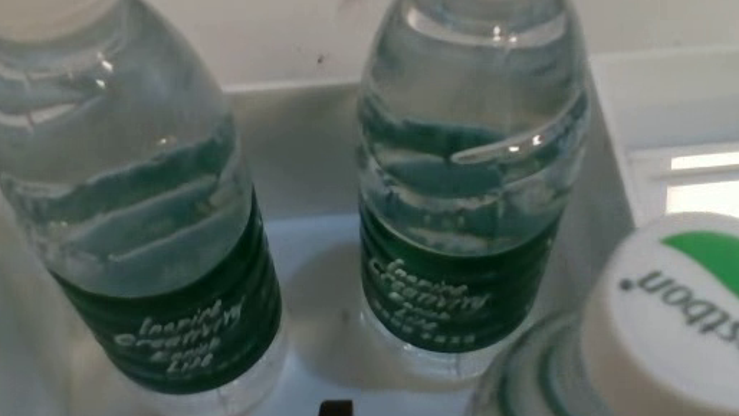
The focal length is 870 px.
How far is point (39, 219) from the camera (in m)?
0.201
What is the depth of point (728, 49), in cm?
29.6
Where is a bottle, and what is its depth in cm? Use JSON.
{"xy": [111, 136], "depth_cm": 18.6}
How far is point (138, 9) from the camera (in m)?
0.179
